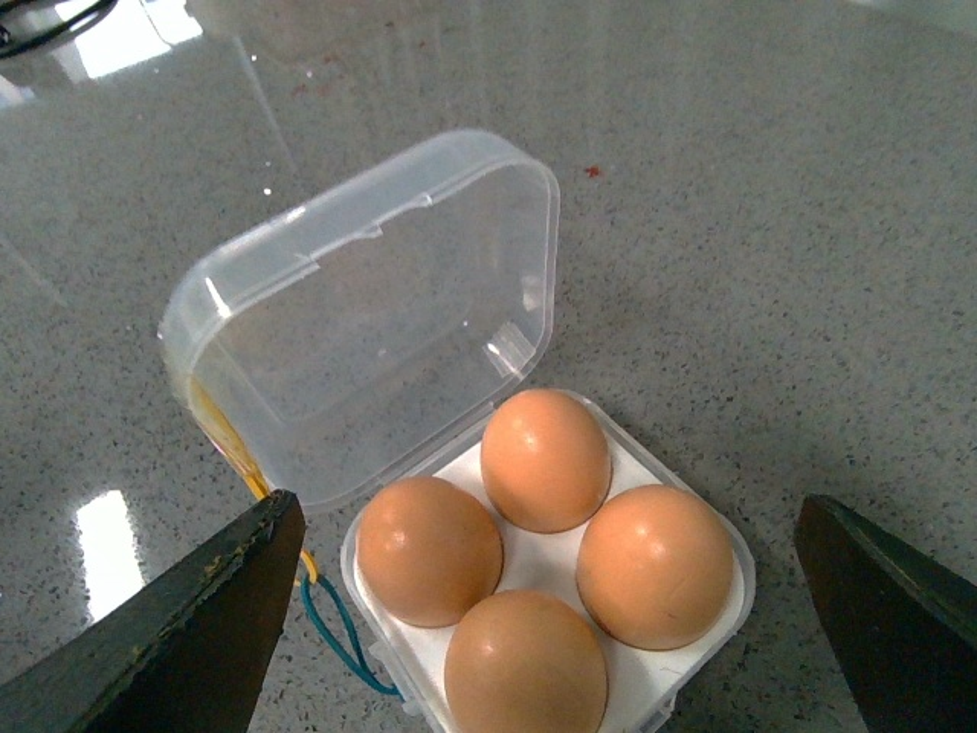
How far is the topmost egg at pixel (544, 443) from where the picture was taken? Round it. Tell me briefly. -> Roughly 18 centimeters from the viewpoint.
